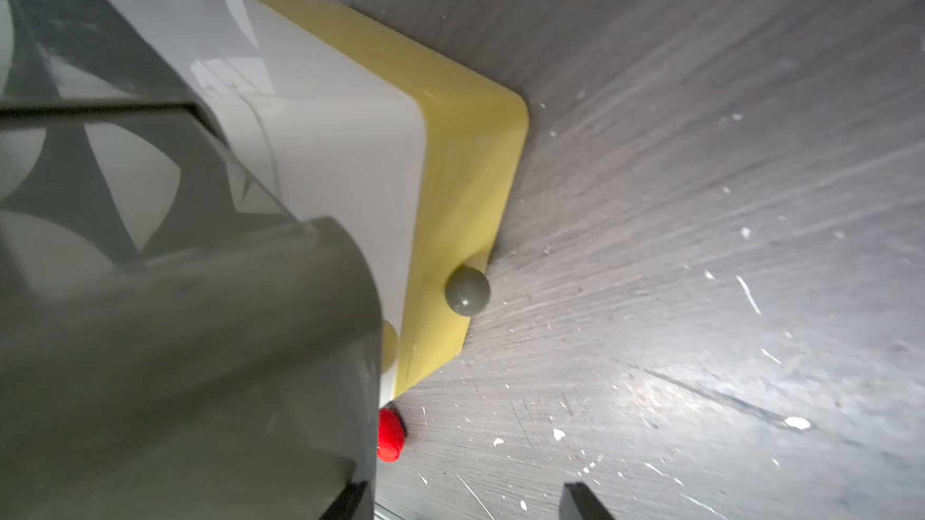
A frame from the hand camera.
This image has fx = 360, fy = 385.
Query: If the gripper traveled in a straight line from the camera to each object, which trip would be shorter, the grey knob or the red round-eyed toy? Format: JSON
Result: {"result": "the grey knob"}
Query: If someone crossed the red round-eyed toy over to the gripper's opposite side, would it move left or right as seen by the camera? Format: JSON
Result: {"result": "right"}
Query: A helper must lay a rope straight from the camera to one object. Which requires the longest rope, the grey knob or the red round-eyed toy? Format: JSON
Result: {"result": "the red round-eyed toy"}
